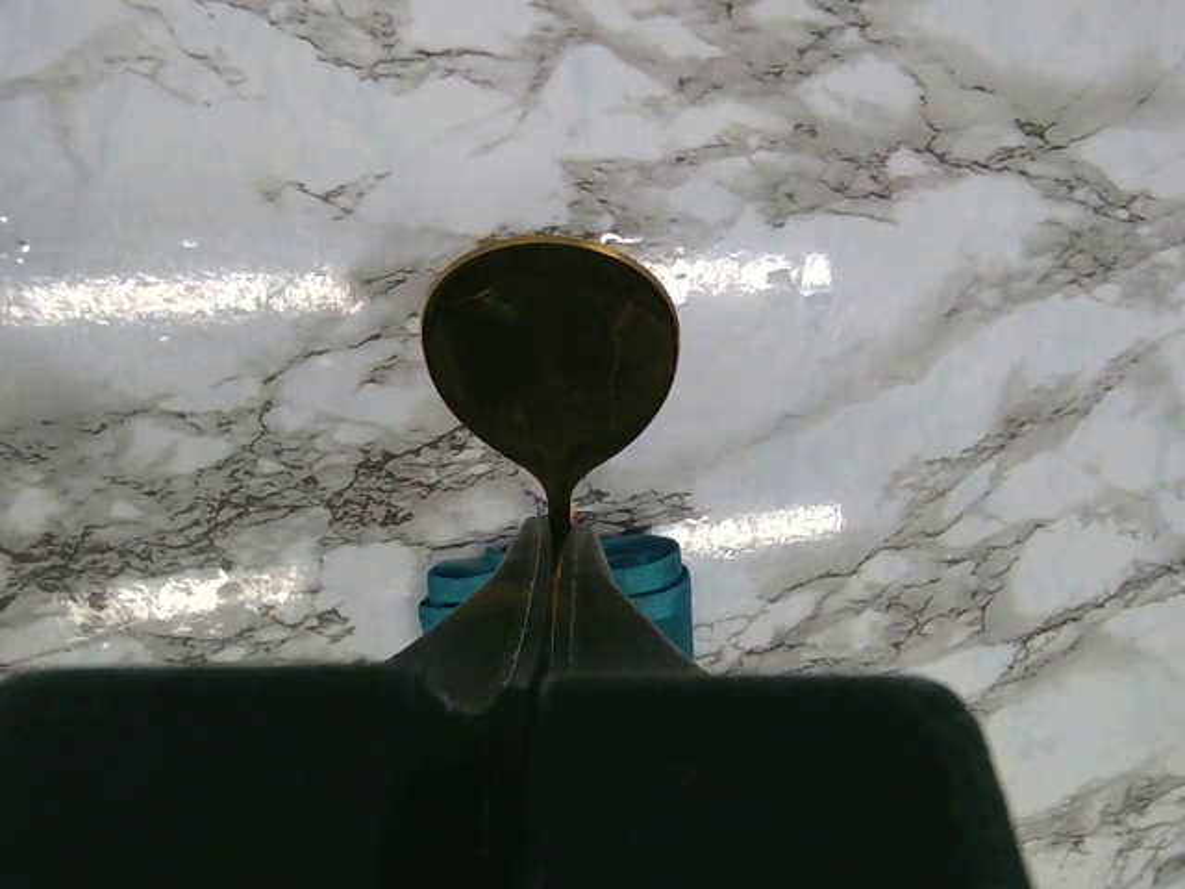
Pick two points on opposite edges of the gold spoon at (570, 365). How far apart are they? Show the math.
Physical span ≈ 3.9 cm
Endpoints: (473, 433), (668, 298)
Apparent span = √((668 − 473)² + (433 − 298)²) = 237 px
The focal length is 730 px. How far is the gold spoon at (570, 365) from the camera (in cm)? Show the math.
Depth = focal length × physical span / apparent span = 730 × 3.9 / 237 = 12.0 cm
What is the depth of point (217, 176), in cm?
19.5
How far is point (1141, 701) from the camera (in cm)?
33.3
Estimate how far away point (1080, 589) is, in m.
0.308
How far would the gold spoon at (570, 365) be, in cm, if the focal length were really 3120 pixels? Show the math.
Depth = focal length × physical span / apparent span = 3120 × 3.9 / 237 = 51.3 cm
